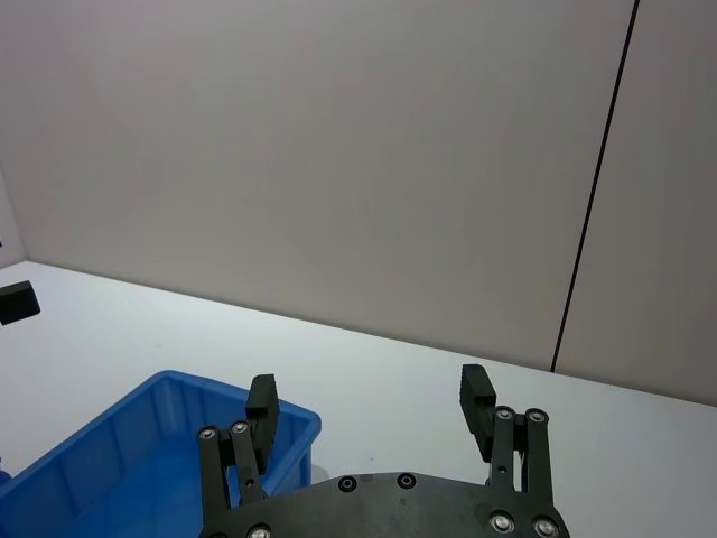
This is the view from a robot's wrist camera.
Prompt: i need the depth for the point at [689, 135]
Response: 16.6in

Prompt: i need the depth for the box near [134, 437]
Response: 15.8in

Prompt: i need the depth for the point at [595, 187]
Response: 18.5in

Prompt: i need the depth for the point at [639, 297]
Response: 19.3in

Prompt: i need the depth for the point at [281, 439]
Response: 15.6in

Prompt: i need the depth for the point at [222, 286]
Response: 28.1in

